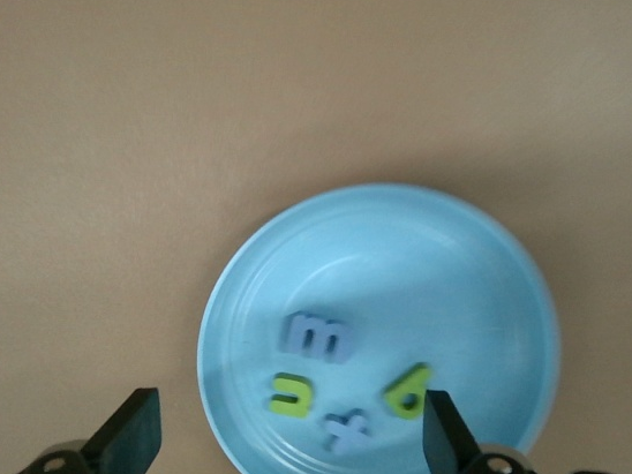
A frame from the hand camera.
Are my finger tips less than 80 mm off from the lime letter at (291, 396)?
No
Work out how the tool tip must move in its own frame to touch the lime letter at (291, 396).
Left 7 mm, then down 40 mm, then forward 108 mm
